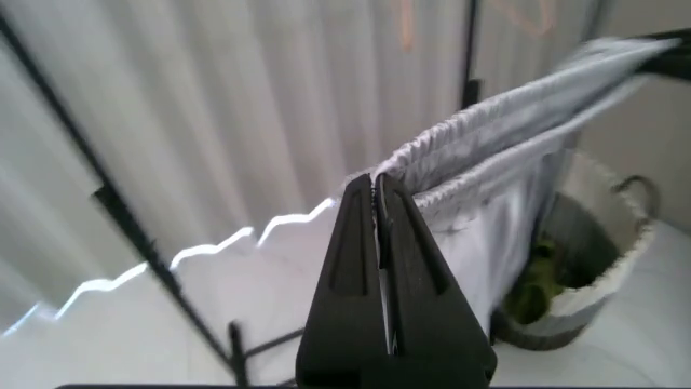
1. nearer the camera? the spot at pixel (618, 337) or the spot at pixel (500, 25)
The spot at pixel (618, 337)
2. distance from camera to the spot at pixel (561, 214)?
109.8 centimetres
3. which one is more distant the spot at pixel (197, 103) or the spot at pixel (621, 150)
The spot at pixel (621, 150)
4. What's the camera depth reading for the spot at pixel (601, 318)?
107.7 centimetres
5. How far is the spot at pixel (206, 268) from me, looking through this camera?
142.8 centimetres
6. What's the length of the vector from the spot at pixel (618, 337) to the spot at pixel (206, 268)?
143.4 centimetres
